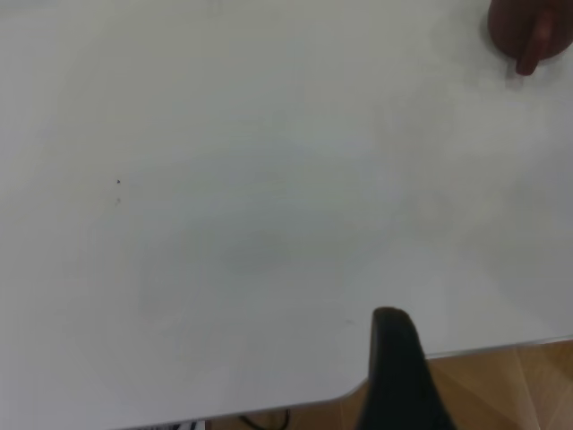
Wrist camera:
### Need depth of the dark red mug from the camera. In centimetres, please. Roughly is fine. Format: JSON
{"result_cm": 54}

